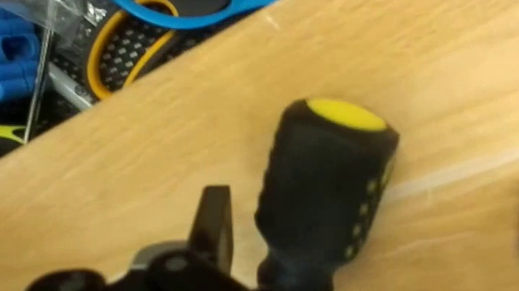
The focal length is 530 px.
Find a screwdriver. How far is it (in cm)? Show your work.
Location: (319, 194)
Edge pixels: (262, 184), (373, 221)
Apparent size = sqrt((373 - 262)^2 + (221 - 184)^2) = 117 px
Physical size: about 2.8 cm
Distance from the camera = focal length * physical size / apparent size = 530 * 2.8 / 117 = 12.7 cm
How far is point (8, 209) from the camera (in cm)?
16.0
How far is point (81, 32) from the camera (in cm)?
22.1
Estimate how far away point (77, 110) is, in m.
0.234
